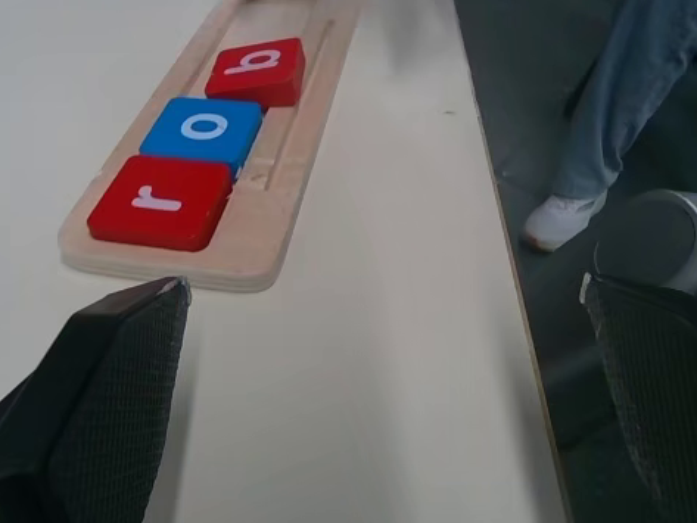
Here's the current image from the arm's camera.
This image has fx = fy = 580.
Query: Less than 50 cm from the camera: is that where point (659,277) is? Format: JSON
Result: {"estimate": true}
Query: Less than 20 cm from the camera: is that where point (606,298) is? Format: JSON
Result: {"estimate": true}
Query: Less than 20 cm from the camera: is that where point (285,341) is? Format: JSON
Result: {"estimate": true}
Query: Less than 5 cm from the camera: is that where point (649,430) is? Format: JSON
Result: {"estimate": false}
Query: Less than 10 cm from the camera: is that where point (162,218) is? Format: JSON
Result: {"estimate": false}
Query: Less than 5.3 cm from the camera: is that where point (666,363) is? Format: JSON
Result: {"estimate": false}
